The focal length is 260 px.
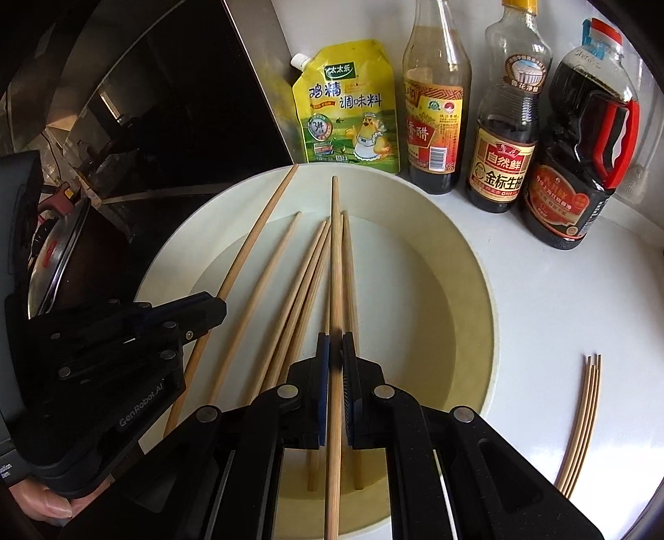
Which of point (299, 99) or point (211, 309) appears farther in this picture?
point (299, 99)

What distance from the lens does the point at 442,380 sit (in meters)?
0.161

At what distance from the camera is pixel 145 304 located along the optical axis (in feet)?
0.409

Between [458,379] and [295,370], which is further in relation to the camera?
[458,379]

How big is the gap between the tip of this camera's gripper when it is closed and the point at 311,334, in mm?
70

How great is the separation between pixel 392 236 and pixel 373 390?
0.168 m

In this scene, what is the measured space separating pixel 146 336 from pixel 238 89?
0.840 feet

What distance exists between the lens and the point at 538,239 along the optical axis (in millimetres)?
215

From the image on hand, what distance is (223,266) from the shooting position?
253 millimetres

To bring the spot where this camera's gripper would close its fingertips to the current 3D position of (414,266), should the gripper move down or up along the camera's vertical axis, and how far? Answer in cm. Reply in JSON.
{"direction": "up", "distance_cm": 5.1}

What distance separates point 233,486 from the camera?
40 millimetres

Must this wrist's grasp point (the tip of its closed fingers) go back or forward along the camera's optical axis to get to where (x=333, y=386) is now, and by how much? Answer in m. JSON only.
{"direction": "back", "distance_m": 0.018}

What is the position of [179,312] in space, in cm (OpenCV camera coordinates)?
(-8.4, 1.6, 12.1)

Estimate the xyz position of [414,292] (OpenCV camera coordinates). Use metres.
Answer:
(0.064, 0.008, 0.196)

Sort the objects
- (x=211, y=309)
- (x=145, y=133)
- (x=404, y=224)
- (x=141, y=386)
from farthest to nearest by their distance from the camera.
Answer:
(x=145, y=133) > (x=404, y=224) > (x=211, y=309) > (x=141, y=386)

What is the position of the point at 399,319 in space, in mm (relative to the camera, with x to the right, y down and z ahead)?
(50, 28, 189)

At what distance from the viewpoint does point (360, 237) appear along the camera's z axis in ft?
0.756

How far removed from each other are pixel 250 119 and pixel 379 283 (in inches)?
9.17

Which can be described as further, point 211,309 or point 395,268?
point 395,268

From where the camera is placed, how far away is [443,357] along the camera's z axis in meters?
0.168

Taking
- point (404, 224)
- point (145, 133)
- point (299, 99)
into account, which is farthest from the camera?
point (145, 133)

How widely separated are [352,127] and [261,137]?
11.0 centimetres

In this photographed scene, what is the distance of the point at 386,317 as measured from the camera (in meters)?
0.192

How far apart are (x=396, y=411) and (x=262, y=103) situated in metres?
0.290

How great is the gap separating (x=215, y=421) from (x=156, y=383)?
0.031m

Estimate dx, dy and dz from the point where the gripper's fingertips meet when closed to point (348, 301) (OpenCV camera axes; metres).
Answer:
(0.011, -0.022, 0.070)

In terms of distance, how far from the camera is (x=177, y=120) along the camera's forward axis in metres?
0.251
